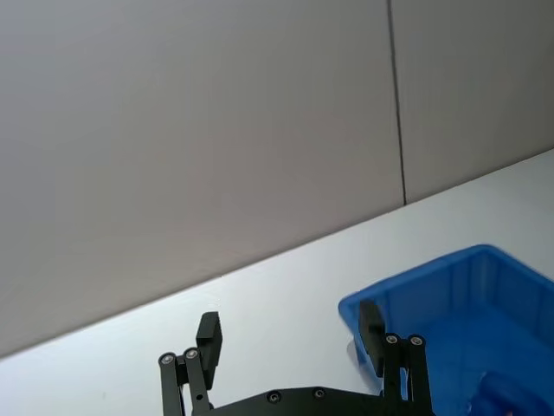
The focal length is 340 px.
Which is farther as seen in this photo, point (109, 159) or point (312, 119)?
point (312, 119)

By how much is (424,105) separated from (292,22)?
0.253 metres

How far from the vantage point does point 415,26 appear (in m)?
0.493

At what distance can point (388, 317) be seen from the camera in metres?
0.341

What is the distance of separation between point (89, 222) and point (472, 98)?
62.0 centimetres

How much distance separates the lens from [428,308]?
353 millimetres

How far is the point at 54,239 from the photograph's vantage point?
0.444 m

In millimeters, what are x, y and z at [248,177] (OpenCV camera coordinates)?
(-45, -37, 500)

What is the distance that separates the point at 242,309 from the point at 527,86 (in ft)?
1.993

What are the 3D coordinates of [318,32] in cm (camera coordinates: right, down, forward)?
(5.5, -22.9, 45.7)

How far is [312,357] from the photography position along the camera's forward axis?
36.4 cm

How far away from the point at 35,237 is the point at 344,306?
396 millimetres

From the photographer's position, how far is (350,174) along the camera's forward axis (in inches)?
21.65

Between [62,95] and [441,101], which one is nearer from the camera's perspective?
[62,95]

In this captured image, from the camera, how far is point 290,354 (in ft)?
1.221

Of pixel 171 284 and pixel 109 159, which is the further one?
pixel 171 284

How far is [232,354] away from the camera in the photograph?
38.6 cm

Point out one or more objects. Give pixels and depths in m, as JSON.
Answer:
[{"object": "box", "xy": [467, 294], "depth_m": 0.364}]
